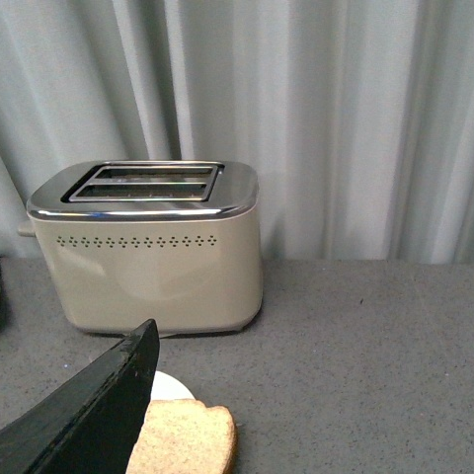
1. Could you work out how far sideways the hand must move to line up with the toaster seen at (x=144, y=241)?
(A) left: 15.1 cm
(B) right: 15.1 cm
A
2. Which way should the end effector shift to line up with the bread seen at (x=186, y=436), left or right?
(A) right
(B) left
B
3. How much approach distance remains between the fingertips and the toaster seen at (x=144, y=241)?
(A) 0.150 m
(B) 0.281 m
B
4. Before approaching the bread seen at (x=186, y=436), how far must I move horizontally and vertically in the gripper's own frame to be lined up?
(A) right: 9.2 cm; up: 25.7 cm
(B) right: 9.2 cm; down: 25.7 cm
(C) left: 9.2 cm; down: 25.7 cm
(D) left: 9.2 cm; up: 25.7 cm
C
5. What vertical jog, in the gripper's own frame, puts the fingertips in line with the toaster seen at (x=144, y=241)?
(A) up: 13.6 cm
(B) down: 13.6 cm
B
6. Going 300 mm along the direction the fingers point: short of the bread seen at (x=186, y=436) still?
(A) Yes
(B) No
B
